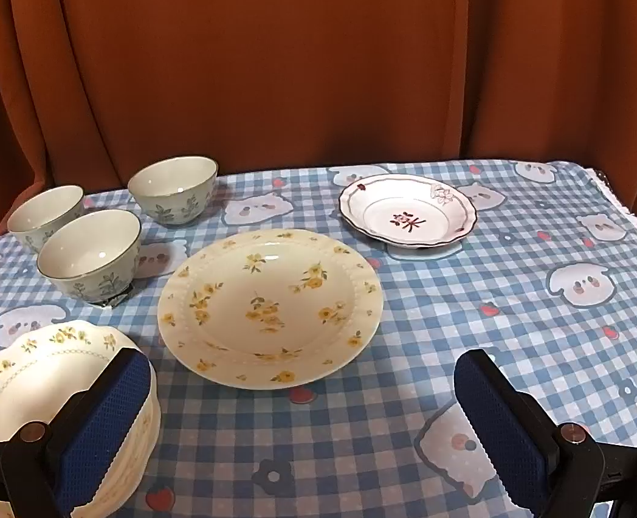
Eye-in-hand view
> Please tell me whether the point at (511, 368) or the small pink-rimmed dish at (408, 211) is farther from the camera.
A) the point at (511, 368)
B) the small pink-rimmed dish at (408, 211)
B
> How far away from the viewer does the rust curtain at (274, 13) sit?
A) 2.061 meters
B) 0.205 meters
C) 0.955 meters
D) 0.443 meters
D
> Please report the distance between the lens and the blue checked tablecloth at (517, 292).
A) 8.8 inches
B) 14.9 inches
B
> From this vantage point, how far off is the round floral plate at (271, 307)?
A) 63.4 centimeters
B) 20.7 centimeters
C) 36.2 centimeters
C
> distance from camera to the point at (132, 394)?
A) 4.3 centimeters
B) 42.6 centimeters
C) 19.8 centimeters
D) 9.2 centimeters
D
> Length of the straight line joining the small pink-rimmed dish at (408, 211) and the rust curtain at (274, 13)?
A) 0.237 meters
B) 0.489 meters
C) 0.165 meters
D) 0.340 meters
D
